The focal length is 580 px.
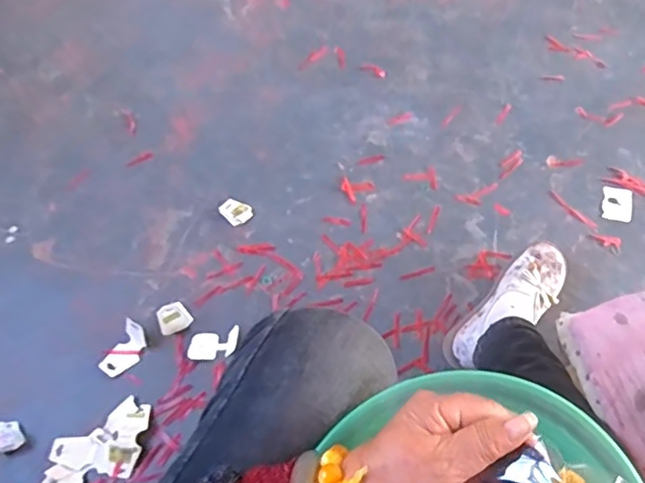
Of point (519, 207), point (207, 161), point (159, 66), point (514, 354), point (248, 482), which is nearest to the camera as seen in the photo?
point (248, 482)

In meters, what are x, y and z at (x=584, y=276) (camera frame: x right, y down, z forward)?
(0.438, 0.060, 0.912)

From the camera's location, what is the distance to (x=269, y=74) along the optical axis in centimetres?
120.0

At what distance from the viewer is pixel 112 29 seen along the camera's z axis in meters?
1.296

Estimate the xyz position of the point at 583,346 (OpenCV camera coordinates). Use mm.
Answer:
(268, 109, 561)

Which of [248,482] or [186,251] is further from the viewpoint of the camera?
[186,251]

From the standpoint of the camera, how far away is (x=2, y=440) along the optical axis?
90.5 centimetres

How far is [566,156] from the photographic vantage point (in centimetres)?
101.4

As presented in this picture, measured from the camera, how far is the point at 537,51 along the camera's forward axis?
1139 mm

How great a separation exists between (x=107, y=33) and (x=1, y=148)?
1.003ft

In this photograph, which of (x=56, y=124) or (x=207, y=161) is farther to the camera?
(x=56, y=124)

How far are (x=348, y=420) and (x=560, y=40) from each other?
3.441 feet

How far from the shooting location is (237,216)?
3.407 ft

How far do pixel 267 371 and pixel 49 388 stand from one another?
0.680m

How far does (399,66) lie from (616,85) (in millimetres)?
444

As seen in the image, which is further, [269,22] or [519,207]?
[269,22]

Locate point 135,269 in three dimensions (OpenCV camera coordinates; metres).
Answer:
(-0.297, 0.046, 1.029)

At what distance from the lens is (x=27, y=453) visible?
36.10 inches

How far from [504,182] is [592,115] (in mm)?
253

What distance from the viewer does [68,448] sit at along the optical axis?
87.7 centimetres

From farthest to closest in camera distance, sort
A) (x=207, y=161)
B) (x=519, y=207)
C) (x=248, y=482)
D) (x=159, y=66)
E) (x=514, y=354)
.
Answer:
(x=159, y=66) → (x=207, y=161) → (x=519, y=207) → (x=514, y=354) → (x=248, y=482)

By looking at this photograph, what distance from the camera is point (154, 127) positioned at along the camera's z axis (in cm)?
118.5

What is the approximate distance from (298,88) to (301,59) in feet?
0.257
